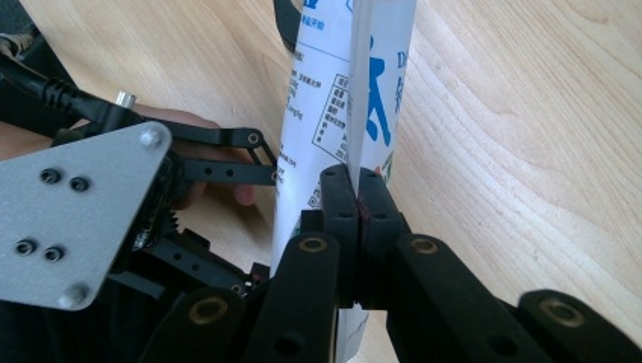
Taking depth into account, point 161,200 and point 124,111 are 0.043 m apart.
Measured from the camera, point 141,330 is 0.309 m away.
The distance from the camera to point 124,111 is 0.144 m.
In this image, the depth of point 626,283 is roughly 0.239 m.
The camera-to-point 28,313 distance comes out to 0.289 m.
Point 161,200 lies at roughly 0.154 m from the camera.
